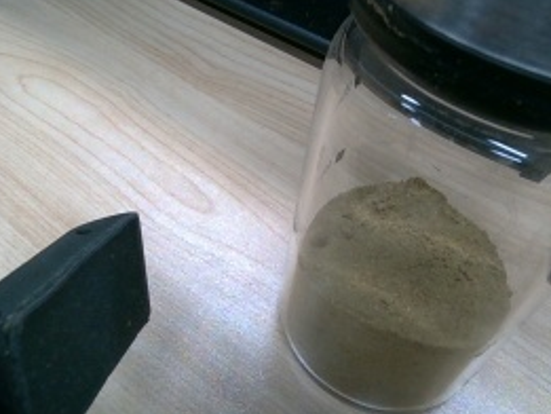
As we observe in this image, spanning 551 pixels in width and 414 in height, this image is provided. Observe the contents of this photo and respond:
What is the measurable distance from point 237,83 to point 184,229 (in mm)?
87

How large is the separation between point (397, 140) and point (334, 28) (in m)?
0.195

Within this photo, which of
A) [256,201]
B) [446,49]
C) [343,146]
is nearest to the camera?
[446,49]

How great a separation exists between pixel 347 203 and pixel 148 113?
13.1 cm

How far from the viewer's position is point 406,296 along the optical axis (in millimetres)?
82

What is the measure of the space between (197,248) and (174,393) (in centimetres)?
4.5

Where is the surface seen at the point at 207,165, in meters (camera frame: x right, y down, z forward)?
(-0.024, -0.015, 0.172)

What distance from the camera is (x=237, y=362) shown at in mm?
124

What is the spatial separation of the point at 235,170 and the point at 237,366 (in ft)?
0.245

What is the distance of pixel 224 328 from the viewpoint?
0.426ft

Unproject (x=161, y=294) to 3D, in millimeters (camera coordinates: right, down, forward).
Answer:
(-32, 25, 135)

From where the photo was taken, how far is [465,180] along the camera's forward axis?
0.063 metres

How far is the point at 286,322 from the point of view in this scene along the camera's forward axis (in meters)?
0.126

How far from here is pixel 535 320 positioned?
0.141 meters

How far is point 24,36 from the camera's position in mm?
214

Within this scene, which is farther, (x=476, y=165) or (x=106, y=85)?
(x=106, y=85)

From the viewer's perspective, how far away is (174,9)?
0.817 feet

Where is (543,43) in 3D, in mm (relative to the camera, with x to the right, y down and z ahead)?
(28, -17, 45)

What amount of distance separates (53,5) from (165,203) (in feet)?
0.476

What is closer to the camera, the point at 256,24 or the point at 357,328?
the point at 357,328

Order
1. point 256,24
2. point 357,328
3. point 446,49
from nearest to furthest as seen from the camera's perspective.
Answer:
point 446,49, point 357,328, point 256,24

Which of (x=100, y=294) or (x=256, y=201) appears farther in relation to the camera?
(x=256, y=201)

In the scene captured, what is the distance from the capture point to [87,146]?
0.564 ft
